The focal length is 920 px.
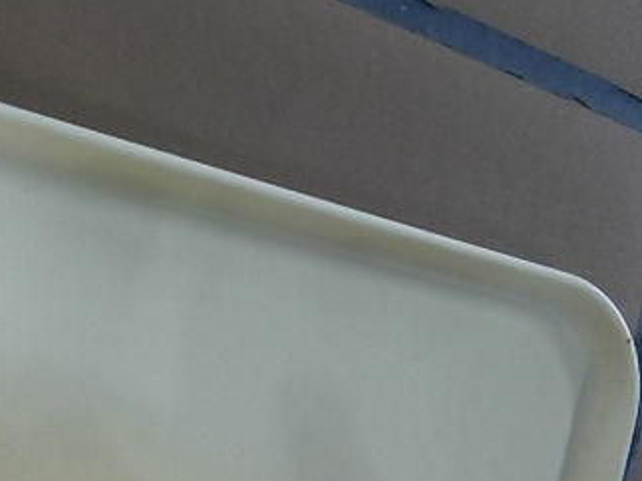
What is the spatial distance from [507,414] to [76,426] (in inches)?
4.57

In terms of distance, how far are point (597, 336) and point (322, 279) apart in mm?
85

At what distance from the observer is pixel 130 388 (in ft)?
0.677

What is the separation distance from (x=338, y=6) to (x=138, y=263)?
0.080 metres

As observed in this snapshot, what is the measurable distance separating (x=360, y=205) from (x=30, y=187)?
3.19 inches

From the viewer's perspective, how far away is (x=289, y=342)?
223 mm

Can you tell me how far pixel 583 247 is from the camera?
0.266 m

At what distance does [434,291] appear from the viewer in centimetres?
24.0

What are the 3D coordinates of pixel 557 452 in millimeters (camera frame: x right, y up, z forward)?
(66, -59, 262)

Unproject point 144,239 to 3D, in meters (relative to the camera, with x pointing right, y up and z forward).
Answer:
(-0.039, 0.000, 0.205)

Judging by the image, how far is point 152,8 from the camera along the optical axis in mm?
204

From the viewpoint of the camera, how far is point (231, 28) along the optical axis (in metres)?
0.213

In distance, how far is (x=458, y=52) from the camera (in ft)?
0.795

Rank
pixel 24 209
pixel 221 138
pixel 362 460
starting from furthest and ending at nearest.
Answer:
1. pixel 362 460
2. pixel 221 138
3. pixel 24 209

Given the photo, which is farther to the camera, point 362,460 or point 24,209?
point 362,460

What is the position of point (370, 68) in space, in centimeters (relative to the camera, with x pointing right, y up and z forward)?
(1.2, 4.3, 23.0)

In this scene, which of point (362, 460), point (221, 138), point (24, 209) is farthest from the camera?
point (362, 460)

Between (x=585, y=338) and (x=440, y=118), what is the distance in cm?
7.5

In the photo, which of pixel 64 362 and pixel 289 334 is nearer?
pixel 64 362

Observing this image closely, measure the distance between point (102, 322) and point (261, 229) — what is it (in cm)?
4.2

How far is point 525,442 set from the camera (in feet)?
0.844

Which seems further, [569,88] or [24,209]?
[569,88]

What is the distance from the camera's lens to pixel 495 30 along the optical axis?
0.247m
